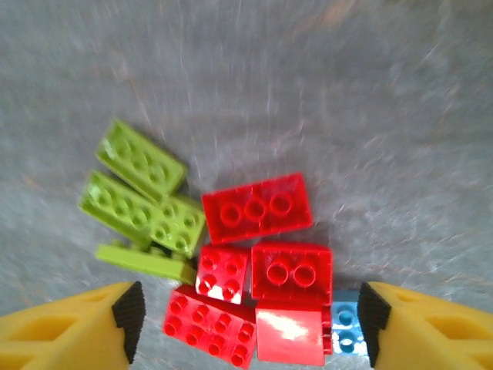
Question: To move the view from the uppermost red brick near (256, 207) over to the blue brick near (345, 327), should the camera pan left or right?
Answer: right

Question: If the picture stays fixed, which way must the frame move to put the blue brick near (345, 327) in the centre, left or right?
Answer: right

